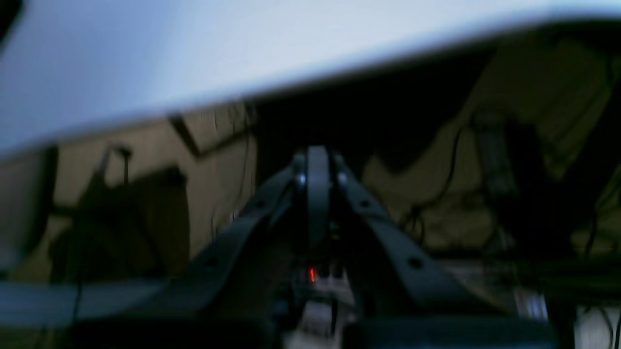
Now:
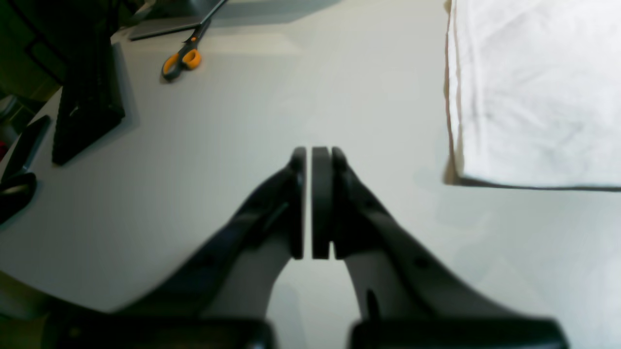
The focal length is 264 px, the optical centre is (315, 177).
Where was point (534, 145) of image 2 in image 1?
out of view
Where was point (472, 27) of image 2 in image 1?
out of view
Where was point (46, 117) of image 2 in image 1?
out of view
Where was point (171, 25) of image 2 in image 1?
out of view
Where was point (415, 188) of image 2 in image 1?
out of view
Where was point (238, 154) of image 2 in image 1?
out of view
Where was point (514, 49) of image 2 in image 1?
out of view
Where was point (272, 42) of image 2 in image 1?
out of view
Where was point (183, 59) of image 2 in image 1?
out of view
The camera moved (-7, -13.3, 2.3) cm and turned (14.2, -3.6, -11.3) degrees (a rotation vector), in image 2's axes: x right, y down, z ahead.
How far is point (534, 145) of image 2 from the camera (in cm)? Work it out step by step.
Same point in image 1: out of view, so can't triangulate
Depth by eye ≈ 20.5 cm
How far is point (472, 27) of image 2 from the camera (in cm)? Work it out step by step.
Same point in image 1: out of view, so can't triangulate
Depth by eye ≈ 28.9 cm
